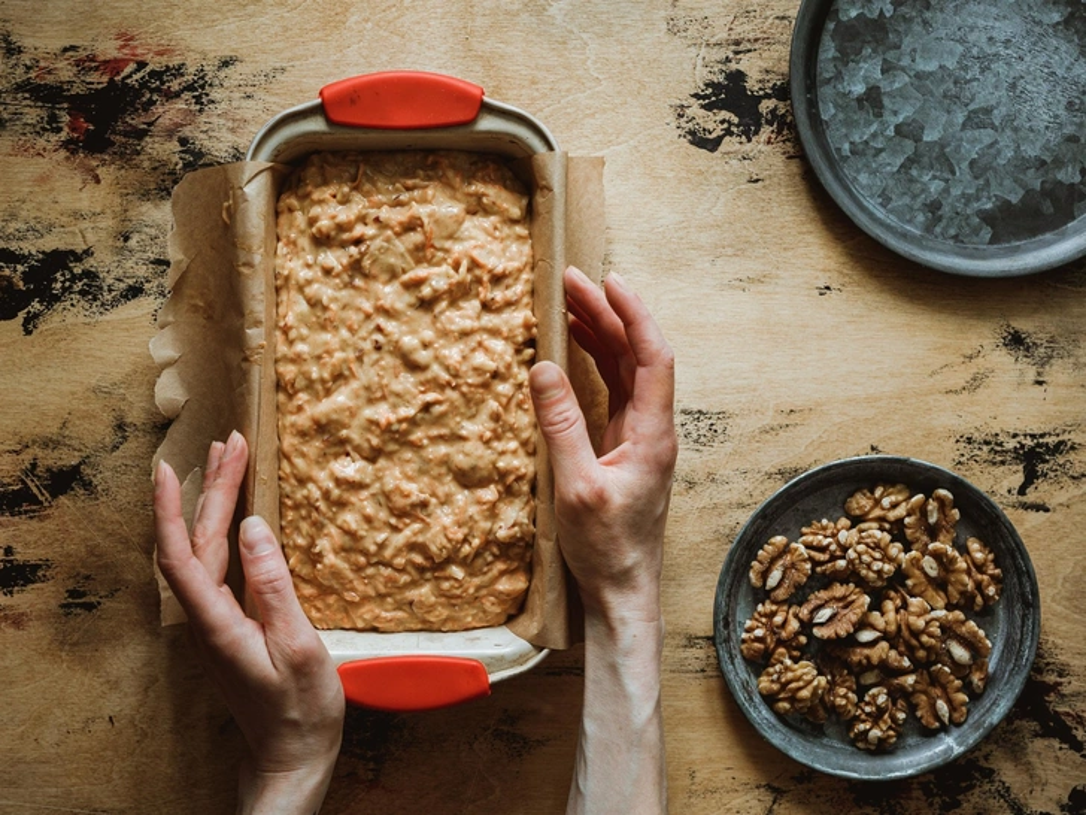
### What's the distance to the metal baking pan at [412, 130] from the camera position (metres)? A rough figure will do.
0.57

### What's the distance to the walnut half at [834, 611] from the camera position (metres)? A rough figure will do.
0.63

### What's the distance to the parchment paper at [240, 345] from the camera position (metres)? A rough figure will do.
0.57

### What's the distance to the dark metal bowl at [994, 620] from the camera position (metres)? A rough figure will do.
0.65

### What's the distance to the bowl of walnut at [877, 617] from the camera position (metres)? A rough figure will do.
0.63

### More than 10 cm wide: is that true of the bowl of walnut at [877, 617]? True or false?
True

